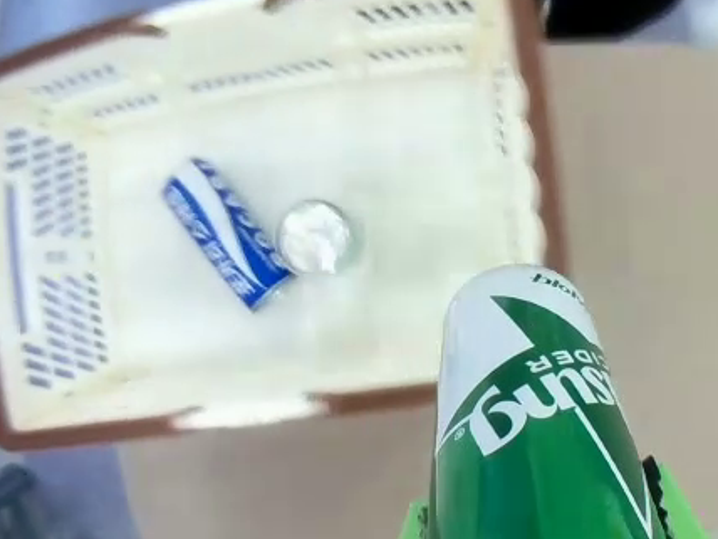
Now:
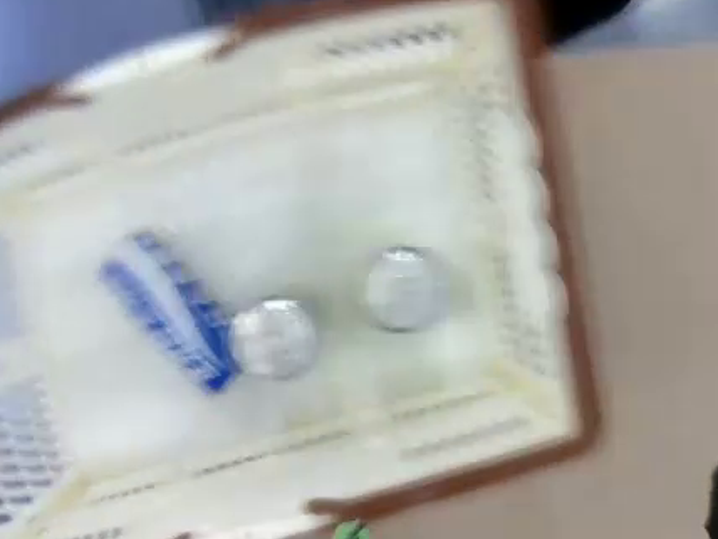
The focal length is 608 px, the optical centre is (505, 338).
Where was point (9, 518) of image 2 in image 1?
[50, 384]
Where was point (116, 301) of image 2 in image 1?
[173, 216]
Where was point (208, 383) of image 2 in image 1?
[244, 298]
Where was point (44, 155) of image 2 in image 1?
[124, 82]
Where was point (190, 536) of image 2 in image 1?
[202, 408]
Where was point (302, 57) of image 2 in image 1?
[346, 18]
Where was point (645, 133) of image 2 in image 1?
[665, 117]
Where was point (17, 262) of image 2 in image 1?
[90, 177]
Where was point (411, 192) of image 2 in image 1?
[443, 148]
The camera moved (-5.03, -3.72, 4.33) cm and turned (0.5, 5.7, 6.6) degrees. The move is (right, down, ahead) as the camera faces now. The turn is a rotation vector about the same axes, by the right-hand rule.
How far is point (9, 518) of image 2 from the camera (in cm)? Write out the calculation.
In image 1: (50, 384)
Lens distortion: too large to triangulate
Depth ≈ 28.5 cm
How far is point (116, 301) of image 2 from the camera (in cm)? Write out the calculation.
In image 1: (173, 216)
Lens distortion: too large to triangulate
Depth ≈ 41.3 cm
